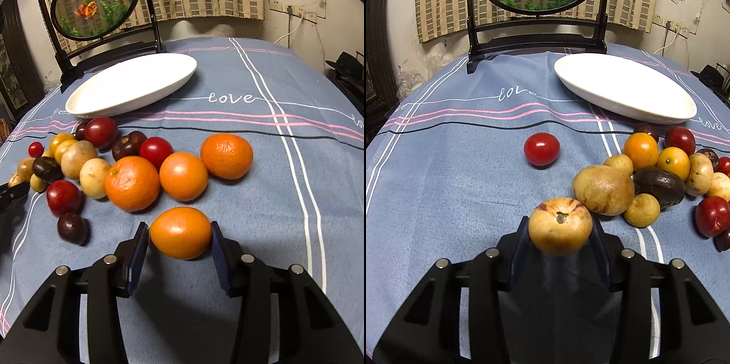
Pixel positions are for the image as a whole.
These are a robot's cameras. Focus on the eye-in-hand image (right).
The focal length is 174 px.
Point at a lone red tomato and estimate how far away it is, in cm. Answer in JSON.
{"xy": [541, 148], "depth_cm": 14.5}
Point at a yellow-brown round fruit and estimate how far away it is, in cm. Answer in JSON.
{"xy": [560, 226], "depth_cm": 9.8}
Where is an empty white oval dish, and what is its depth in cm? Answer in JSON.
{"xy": [624, 85], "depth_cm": 27.1}
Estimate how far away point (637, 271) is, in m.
0.062
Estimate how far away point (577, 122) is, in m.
0.202
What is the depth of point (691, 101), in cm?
22.5
